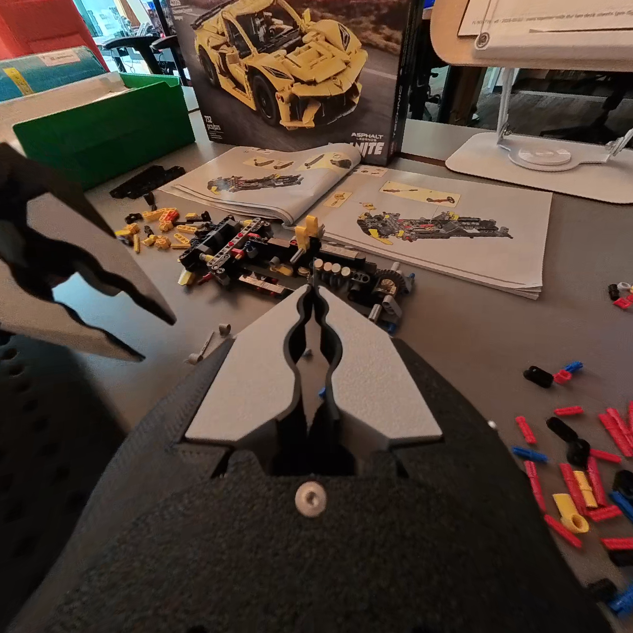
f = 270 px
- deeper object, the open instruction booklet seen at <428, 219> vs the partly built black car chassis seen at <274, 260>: open instruction booklet
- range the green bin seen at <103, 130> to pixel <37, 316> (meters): 0.46
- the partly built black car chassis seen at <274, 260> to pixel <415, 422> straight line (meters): 0.22
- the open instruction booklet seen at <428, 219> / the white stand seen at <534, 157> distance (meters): 0.21
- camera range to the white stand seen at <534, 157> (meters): 0.37
